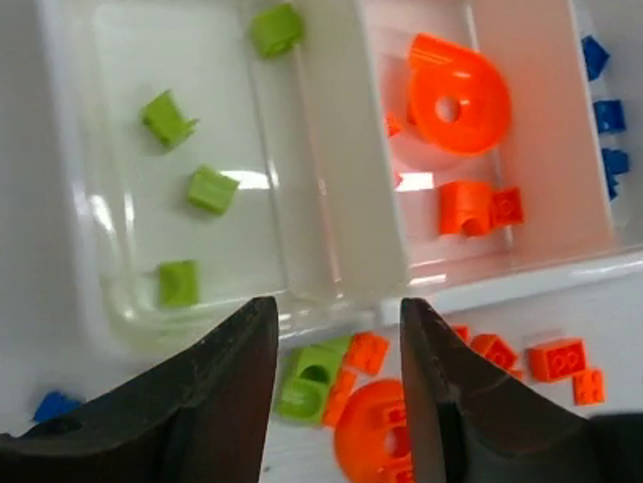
Tell me the sideways distance I'd have to cover to line up with the blue lego near (x=597, y=56). Give it in cm. Round it. Just the number. Count left as positive. -12
What is the fingertip distance to the green block near (x=210, y=192)? Give it in cm. Round it. Just the number. 10
What forward advance puts the fingertips level with the blue lego near (x=597, y=56)? Give it in cm. Round it. Just the number. 19
